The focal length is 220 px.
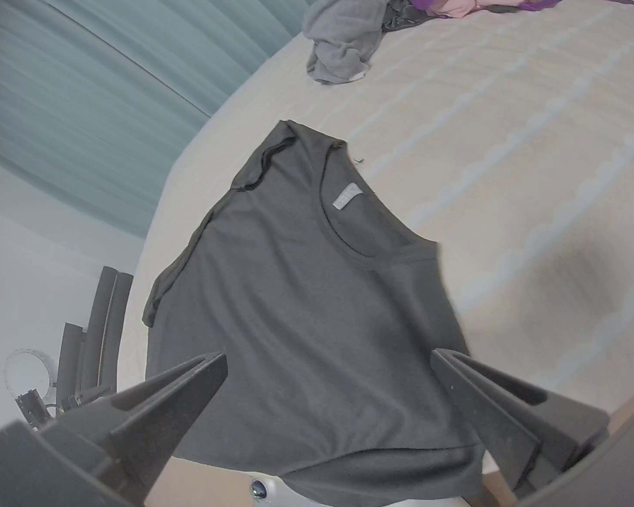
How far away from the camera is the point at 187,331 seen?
342mm

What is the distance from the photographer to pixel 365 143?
244 millimetres

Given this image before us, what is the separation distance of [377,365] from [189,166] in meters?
1.025

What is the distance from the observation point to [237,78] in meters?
1.179

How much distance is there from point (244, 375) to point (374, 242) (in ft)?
0.660

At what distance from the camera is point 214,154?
0.632m

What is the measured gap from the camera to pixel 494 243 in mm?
133

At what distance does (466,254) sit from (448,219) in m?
0.033

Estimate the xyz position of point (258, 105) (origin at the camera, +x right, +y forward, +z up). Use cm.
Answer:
(-17.7, 57.3, 43.6)

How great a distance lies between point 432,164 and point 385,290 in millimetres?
124

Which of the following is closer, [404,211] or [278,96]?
[404,211]

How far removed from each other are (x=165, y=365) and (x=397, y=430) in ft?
1.414

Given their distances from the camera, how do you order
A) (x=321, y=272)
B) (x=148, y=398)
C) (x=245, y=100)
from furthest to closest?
(x=245, y=100) > (x=321, y=272) > (x=148, y=398)

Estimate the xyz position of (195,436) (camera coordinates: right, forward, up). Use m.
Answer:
(-0.179, 0.250, -0.268)

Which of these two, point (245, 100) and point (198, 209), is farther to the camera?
point (245, 100)

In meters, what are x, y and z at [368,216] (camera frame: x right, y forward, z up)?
(0.048, 0.205, 0.035)

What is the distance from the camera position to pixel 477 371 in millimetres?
65

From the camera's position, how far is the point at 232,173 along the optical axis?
461 mm

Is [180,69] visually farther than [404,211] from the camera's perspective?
Yes

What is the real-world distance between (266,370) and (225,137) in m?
0.685

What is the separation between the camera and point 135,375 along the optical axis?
18.71 inches

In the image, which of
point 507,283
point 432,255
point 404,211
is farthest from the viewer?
point 404,211

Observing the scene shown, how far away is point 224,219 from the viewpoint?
0.390 meters
